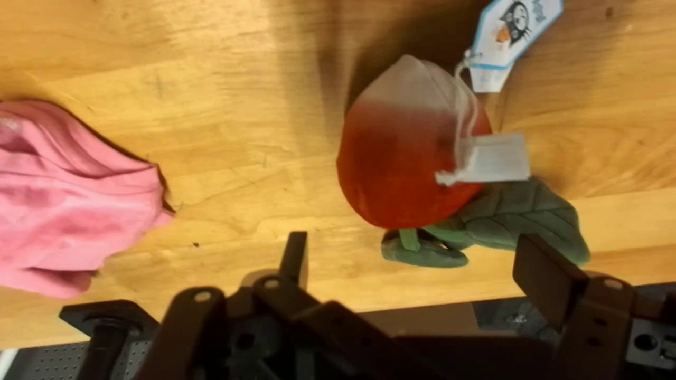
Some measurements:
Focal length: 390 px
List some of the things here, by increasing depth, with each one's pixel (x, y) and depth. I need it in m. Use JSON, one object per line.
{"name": "red plush fruit", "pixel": [399, 133], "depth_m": 0.170}
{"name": "pink cloth", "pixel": [70, 201], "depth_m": 0.236}

